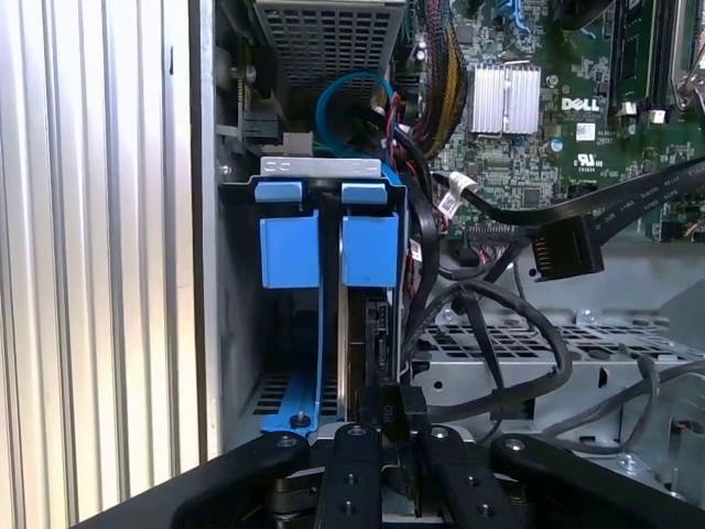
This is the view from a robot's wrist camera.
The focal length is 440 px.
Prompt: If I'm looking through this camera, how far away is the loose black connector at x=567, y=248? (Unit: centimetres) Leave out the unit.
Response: 10.2

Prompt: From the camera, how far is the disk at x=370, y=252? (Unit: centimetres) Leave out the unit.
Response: 16.2

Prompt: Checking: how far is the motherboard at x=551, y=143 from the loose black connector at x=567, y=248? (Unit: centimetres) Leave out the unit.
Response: 21.9

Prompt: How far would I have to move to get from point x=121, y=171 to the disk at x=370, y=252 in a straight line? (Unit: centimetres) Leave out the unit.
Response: 23.2

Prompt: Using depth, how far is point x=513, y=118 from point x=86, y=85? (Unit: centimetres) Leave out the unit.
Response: 29.3

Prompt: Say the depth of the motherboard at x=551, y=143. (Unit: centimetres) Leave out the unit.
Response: 29.0

